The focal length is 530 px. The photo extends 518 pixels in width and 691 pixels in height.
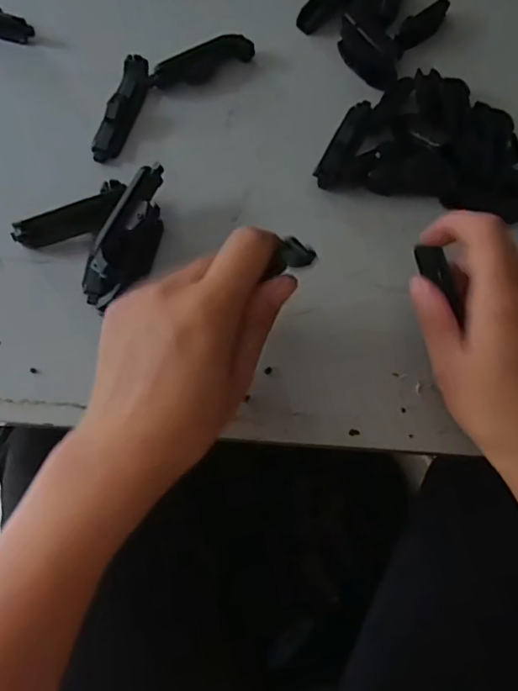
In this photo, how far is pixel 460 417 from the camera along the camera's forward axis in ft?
0.887

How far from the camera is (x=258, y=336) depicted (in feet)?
0.792

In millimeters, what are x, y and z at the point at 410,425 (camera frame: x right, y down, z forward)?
(87, 46, 304)

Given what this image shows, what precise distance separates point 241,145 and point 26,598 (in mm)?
285

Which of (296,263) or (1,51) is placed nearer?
(296,263)

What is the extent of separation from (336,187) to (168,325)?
174mm

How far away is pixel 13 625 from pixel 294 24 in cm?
40.0

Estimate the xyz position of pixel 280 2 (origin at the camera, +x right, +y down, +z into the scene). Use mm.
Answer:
(15, -247, 384)

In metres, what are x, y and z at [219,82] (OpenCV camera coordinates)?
(-0.027, -0.179, 0.364)

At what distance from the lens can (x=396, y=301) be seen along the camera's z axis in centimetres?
32.8

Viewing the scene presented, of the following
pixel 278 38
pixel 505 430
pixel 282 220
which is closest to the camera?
pixel 505 430

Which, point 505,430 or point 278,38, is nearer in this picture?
point 505,430

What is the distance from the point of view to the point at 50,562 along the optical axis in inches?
8.75

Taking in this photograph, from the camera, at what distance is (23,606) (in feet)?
0.724

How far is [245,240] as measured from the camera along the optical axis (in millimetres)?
226

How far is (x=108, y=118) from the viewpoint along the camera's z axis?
34.0 centimetres

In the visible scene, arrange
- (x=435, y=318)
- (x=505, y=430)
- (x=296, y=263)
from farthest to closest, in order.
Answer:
(x=435, y=318) > (x=505, y=430) > (x=296, y=263)

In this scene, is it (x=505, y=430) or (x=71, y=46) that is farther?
(x=71, y=46)

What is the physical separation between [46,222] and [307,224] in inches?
6.27

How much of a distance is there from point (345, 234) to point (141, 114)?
157 mm

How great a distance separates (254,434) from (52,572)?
0.121m

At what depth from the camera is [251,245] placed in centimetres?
22.6

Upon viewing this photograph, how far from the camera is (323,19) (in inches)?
14.88
